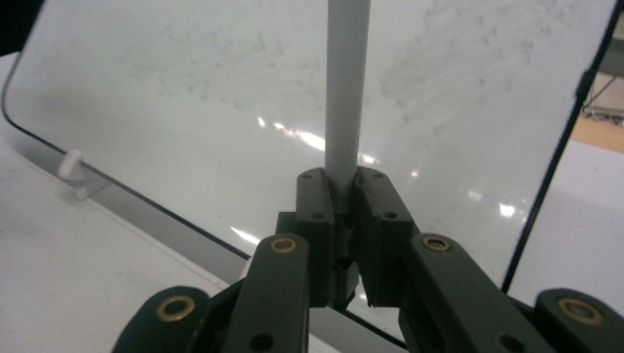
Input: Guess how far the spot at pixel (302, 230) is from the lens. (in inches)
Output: 3.0 in
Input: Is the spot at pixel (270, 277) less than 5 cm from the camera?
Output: no
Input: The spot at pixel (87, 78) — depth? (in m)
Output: 0.247 m
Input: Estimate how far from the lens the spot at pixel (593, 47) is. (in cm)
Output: 14.5 cm
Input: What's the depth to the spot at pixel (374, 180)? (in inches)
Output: 3.8 in
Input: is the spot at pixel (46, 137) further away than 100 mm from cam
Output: yes
